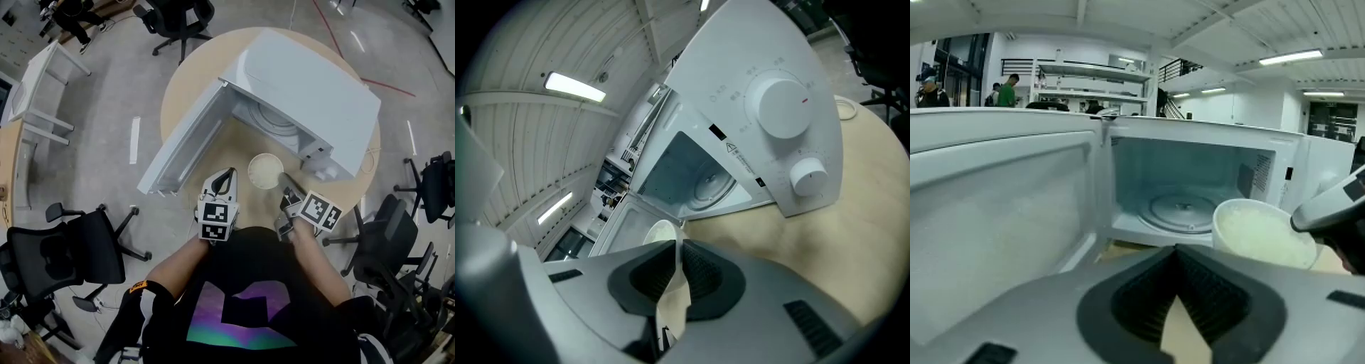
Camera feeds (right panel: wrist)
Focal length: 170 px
* **depth of pixel (1304, 86) (metres):** 3.1
* **pixel (1082, 70) distance to camera (metres):** 2.4
* **d_depth(pixel (1252, 9), pixel (1226, 134)) (metres):** 1.0
* **further back: pixel (1276, 183) or the bowl seen at (1260, 235):** pixel (1276, 183)
